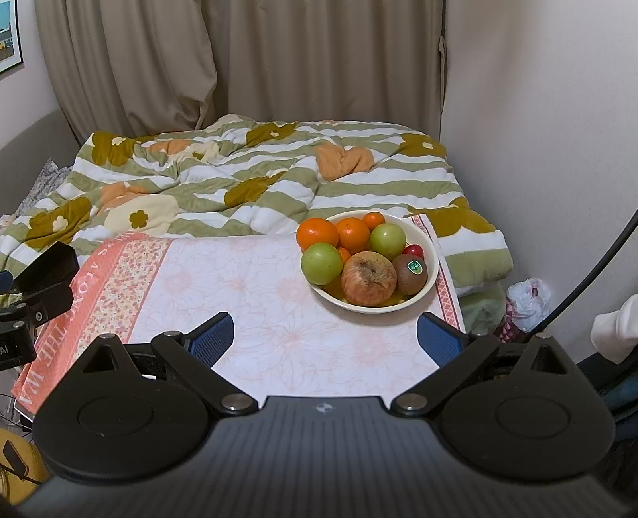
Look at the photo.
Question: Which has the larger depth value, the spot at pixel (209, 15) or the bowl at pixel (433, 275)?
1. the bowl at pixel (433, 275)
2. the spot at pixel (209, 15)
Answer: 2

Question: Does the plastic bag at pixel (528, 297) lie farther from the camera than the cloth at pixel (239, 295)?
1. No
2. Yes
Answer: 2

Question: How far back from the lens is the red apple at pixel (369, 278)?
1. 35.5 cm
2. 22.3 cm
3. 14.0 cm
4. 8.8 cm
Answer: 1

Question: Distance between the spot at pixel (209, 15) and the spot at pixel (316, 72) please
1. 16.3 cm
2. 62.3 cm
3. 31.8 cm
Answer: 2

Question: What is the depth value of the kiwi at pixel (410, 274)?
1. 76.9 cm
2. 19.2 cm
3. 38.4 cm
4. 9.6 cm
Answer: 3

